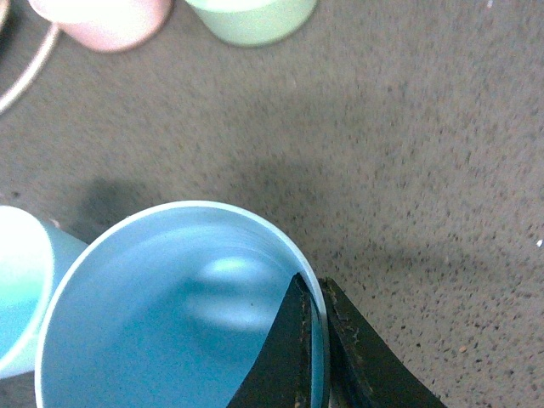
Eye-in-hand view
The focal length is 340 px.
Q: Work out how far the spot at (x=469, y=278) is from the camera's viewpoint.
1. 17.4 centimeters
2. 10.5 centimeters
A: 1.
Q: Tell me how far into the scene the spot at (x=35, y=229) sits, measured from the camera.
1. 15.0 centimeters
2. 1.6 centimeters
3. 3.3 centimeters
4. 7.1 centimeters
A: 1.
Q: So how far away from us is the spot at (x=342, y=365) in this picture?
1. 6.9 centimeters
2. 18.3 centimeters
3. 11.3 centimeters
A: 1.
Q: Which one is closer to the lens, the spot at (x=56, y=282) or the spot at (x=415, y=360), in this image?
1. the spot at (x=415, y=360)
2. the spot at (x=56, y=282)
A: 2.
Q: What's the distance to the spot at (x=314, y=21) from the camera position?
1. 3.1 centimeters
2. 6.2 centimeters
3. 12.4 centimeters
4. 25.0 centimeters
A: 4.
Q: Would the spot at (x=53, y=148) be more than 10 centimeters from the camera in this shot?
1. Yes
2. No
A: 1.
